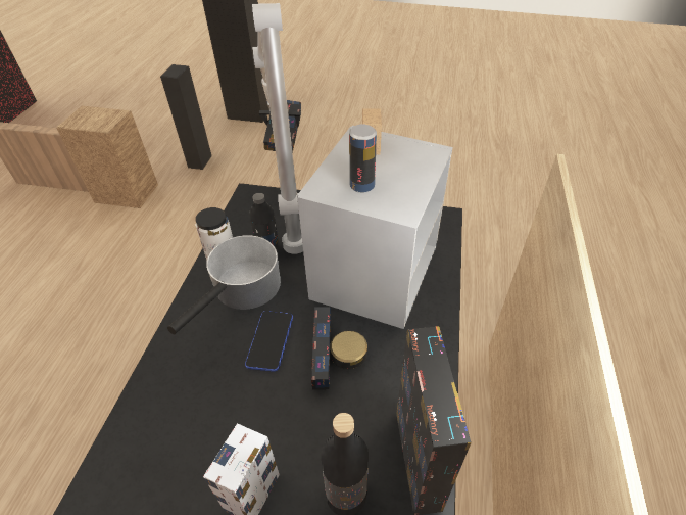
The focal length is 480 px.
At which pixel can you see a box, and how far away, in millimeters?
(321, 348), 1073 millimeters

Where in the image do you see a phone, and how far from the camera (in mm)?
(268, 341), 1134 mm

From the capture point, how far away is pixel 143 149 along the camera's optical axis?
2578mm

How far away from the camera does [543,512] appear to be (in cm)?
104.2

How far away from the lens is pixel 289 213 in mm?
1244

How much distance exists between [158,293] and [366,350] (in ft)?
4.667

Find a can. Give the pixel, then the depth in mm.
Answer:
(348, 349), 1080 mm

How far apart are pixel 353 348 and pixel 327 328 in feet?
0.262

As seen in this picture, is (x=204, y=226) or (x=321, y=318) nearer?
(x=321, y=318)

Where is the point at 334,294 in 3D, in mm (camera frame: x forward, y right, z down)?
(1173, -20, 91)

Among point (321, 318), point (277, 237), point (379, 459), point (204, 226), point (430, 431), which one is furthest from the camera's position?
point (277, 237)

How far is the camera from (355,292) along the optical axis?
1.134m

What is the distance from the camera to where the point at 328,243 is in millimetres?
1052

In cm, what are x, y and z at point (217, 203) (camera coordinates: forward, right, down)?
(264.1, -67.2, -28.9)

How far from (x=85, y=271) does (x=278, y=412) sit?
1.692 meters

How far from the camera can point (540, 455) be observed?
3.647ft

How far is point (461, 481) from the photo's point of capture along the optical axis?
159.7 cm

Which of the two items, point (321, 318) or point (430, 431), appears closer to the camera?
point (430, 431)

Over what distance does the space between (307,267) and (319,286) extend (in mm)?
65

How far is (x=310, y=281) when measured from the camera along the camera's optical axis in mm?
1173
